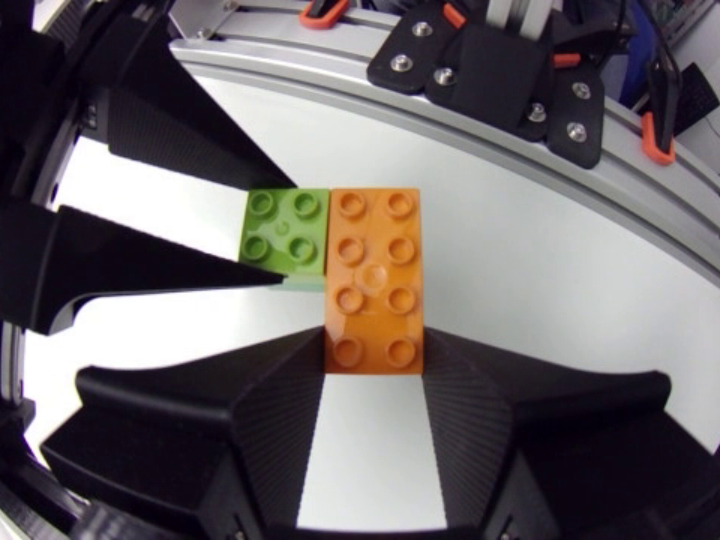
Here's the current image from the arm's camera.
**Estimate the distance from the camera to the orange brick at (375, 278). Measure in cm. Answer in JSON.**
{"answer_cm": 11.2}

**Give the depth of the point at (579, 353) relative to the camera. Measure in cm. Answer in JSON.**
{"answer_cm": 18.7}

**The point at (327, 150) to the orange brick at (375, 278), how far in cm? Answer in JSON.**
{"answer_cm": 14.9}

**The point at (327, 150) — depth in cm? Answer in JSON.**
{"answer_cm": 23.1}

**i need the depth for the point at (305, 446)
Measure in cm. Answer in JSON.**
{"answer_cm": 8.2}

**How far from the camera would you say the point at (377, 44) is in cm? Answer in JSON.**
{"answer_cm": 20.1}

**Which one is closer up, the point at (414, 504) or the point at (332, 365)? Answer in JSON.**
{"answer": "point at (332, 365)"}

**The point at (305, 446) is how far from the point at (377, 44) in cm? Answer in JSON.**
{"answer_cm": 23.8}

